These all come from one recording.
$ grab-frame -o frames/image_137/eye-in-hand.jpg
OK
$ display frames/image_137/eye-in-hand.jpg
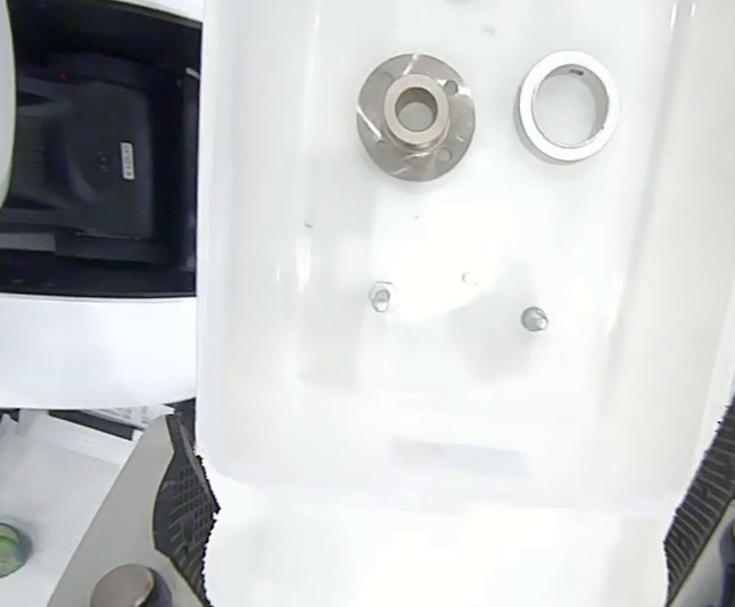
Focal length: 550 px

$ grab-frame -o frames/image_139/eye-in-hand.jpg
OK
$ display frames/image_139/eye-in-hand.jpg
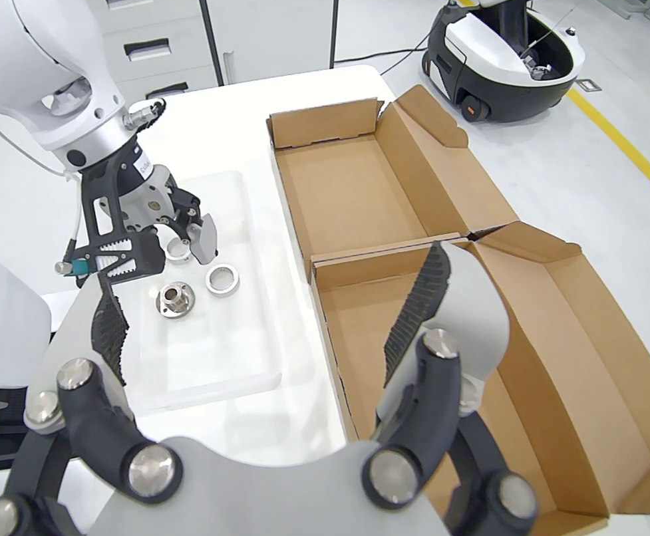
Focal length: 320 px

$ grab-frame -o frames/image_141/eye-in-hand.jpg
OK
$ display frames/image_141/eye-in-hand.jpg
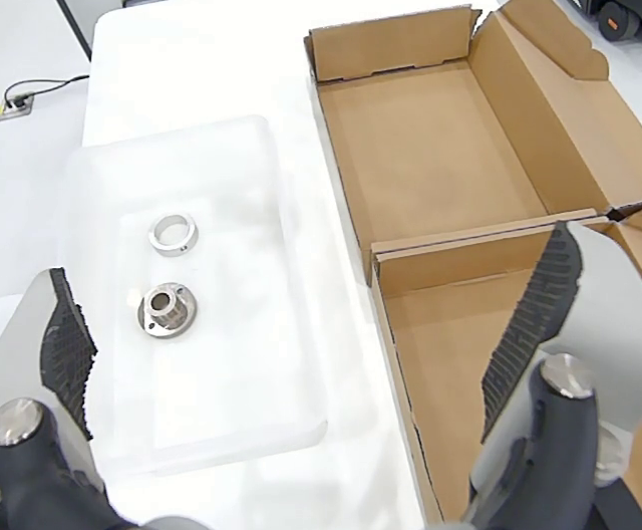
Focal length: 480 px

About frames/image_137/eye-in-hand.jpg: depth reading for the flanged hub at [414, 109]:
0.267 metres.
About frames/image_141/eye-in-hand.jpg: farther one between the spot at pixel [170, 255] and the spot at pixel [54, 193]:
The spot at pixel [54, 193].
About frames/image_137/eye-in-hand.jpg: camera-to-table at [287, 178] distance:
0.288 metres.
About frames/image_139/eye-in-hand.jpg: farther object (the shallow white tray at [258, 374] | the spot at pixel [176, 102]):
The spot at pixel [176, 102].
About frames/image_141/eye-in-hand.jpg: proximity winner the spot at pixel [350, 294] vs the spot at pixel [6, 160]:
The spot at pixel [350, 294].
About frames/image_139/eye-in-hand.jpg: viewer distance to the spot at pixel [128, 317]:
0.426 metres.
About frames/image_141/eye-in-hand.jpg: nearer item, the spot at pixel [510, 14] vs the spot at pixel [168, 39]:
The spot at pixel [510, 14].
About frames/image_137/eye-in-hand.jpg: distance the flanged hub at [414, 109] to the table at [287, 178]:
0.070 metres.
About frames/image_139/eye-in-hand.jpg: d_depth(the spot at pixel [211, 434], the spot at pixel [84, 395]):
0.302 metres.
